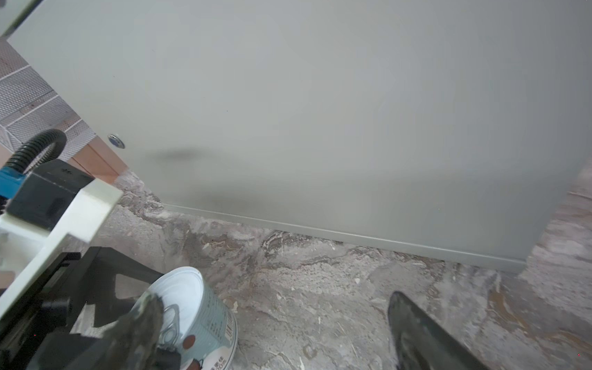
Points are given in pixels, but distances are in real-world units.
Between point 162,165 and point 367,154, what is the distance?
0.981ft

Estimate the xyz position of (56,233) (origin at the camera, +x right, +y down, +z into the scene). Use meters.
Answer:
(-0.143, 0.027, 0.126)

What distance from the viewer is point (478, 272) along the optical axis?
25.2cm

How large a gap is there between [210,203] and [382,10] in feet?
1.10

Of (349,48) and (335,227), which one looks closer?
(349,48)

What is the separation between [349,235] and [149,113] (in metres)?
0.28

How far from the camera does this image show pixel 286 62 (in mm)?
160

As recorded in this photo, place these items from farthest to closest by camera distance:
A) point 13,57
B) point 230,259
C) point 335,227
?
1. point 13,57
2. point 230,259
3. point 335,227

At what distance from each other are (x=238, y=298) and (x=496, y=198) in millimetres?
281

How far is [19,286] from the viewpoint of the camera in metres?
0.12

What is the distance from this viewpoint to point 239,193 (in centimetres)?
31.4

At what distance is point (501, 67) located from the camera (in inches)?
5.06

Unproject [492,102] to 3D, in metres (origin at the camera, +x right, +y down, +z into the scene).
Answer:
(0.110, -0.044, 0.142)

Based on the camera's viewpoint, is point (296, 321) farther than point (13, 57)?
No

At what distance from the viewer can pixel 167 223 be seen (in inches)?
17.32

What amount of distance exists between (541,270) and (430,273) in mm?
88

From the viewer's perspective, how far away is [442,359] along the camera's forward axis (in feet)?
0.24

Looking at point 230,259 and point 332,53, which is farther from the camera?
point 230,259

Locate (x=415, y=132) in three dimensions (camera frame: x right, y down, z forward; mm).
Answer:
(82, -35, 170)

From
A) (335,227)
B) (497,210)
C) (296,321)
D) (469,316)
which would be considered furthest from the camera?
(335,227)

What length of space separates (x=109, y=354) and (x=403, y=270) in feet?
0.89

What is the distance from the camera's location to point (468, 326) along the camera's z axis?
228 mm

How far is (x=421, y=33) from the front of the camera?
12.7 centimetres
